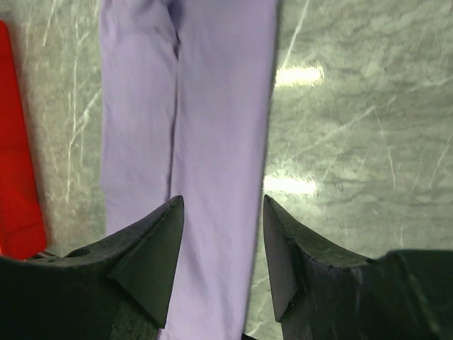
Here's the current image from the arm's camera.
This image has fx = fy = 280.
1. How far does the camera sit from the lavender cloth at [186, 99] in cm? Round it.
The distance from the camera to the lavender cloth comes out to 30 cm.
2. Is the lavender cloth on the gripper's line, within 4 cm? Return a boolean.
false
